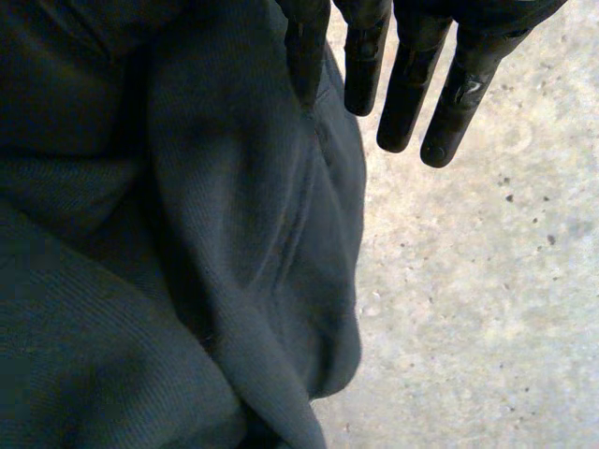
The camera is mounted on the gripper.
Depth of the spot at pixel column 396, row 369 from the viewer in inches? Digits only.

22.2

Depth comparison between the spot at pixel column 548, row 275 and the spot at pixel column 358, row 426: which is farther?

spot at pixel column 358, row 426

I'm trying to figure out if the spot at pixel column 391, row 245 or the spot at pixel column 481, row 112 is closer to the camera. Which?

spot at pixel column 481, row 112

which of the spot at pixel column 516, row 411 and the spot at pixel column 472, row 150 does the camera see from farther away

spot at pixel column 516, row 411

